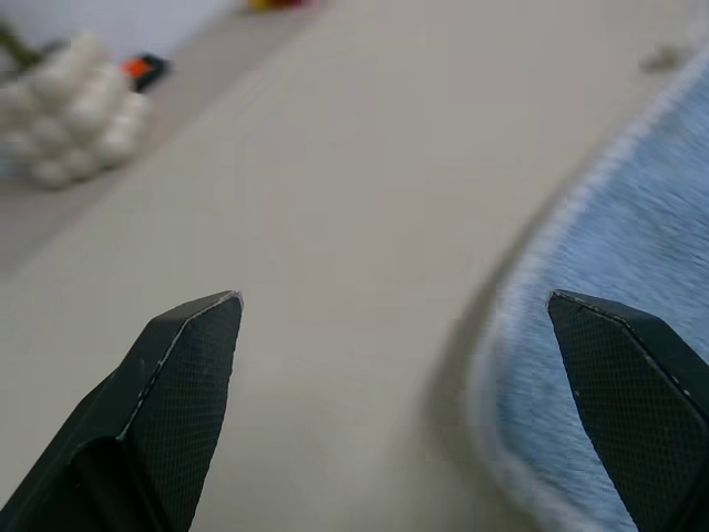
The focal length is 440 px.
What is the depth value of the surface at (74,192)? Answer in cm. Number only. 34.2
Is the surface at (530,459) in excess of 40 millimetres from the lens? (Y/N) Y
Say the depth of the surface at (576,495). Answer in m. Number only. 0.100
